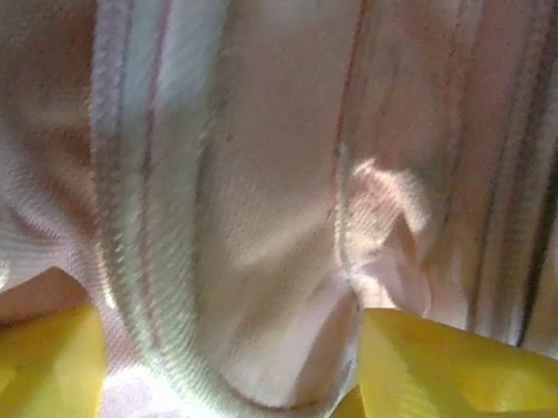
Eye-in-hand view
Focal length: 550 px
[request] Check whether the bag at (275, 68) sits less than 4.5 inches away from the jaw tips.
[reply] Yes
